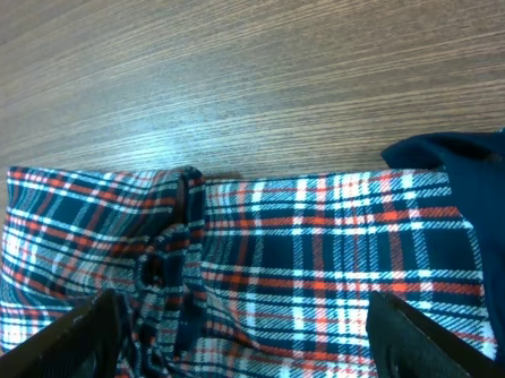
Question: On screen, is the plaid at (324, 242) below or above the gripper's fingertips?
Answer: The plaid at (324, 242) appears above the gripper's fingertips in the picture.

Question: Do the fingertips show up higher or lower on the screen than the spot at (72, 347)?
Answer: The fingertips are higher in the image.

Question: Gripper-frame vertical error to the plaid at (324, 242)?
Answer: You'd move 1.9in down.

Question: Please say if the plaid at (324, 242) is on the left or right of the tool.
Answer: The answer is right.

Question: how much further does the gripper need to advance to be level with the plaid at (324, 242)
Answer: Approx. 3.9in.

